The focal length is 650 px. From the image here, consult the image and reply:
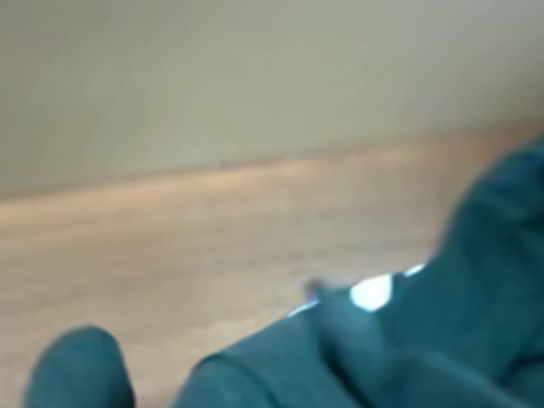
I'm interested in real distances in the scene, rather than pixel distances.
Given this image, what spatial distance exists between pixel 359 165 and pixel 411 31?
15.4cm

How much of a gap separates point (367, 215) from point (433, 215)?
2.70 inches

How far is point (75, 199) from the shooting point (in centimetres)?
51.5

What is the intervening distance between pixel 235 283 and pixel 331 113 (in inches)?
6.66

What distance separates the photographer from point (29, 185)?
49.3 centimetres

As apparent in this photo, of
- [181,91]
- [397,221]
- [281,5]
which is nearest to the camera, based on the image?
[281,5]

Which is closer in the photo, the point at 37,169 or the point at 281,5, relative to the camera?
the point at 281,5

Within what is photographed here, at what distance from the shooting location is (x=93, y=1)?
36.1 centimetres

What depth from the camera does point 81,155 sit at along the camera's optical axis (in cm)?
48.4

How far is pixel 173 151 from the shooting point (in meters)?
0.527

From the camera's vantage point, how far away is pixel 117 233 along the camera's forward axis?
1.675 feet

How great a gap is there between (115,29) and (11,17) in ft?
0.199

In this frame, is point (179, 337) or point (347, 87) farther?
point (347, 87)

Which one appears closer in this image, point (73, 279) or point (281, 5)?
point (281, 5)

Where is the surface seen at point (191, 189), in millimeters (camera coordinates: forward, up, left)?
(555, 12, 70)

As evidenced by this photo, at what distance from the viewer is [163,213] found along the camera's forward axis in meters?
0.533

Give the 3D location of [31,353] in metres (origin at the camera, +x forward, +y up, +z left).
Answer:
(0.439, -0.105, 0.171)

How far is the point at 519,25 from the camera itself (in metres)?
0.557

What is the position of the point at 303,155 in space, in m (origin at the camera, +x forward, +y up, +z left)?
(0.612, 0.044, -0.027)

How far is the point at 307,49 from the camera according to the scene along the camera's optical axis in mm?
477

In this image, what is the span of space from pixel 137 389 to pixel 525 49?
43.7cm

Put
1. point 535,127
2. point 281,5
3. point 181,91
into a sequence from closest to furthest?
point 281,5 → point 181,91 → point 535,127

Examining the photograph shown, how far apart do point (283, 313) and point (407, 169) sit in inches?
8.34
